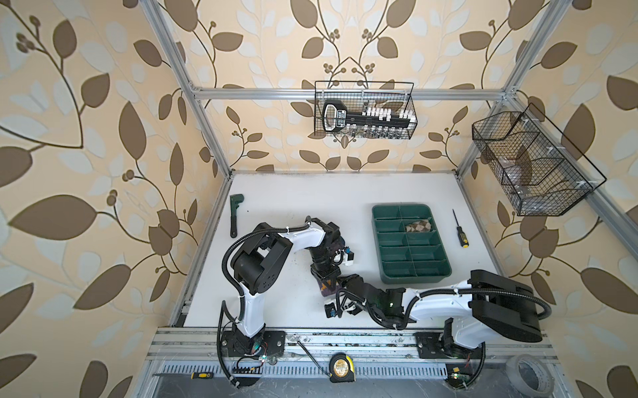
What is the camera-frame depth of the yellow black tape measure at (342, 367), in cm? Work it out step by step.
Opposite edges: (329, 368), (354, 366)
True size ≈ 7.1 cm
Apparent size = sqrt((354 - 329)^2 + (368 - 366)^2) = 25 px
Focal length ≈ 240 px
Depth = focal length * true size / apparent size = 240 * 7.1 / 25 = 68.2 cm
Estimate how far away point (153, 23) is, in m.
0.748
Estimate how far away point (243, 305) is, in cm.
56.4
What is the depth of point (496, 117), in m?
0.836
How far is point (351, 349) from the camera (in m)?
0.746
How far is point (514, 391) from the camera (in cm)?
68.0
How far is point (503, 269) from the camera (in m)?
0.953
